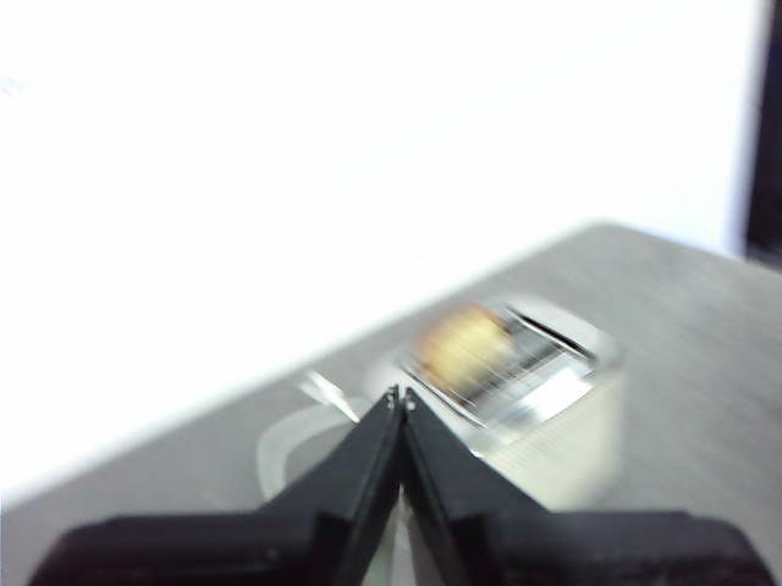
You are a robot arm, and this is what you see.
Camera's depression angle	30 degrees
